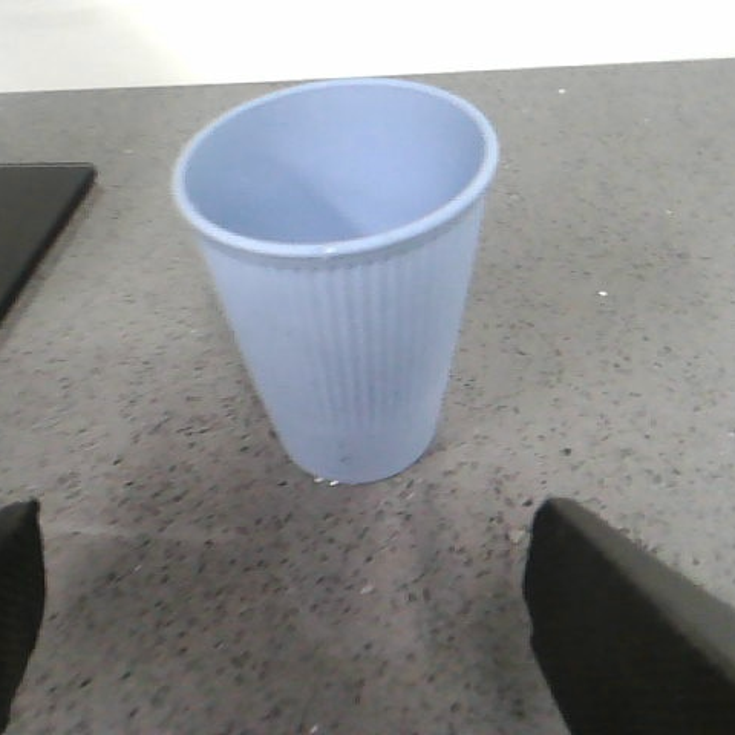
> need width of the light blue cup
Around 7.3 cm, I'd say.
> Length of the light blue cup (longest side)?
Maybe 10.8 cm.
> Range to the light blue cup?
It's 23.8 cm away.
